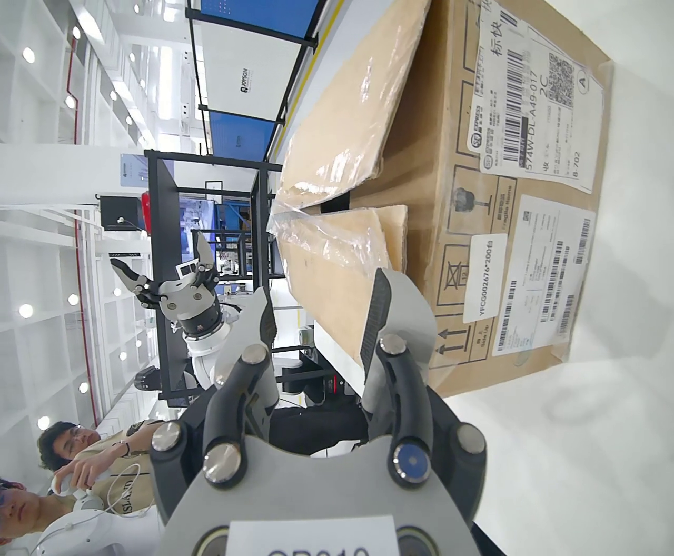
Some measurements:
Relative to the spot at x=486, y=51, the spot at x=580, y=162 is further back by 1.7 inches.
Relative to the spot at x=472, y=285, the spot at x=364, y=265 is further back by 0.8 inches.
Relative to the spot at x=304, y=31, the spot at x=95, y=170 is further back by 33.2 inches.
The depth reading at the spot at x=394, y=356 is 3.1 inches.
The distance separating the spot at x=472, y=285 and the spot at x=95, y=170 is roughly 166.8 inches.
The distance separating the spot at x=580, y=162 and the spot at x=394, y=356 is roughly 7.5 inches.
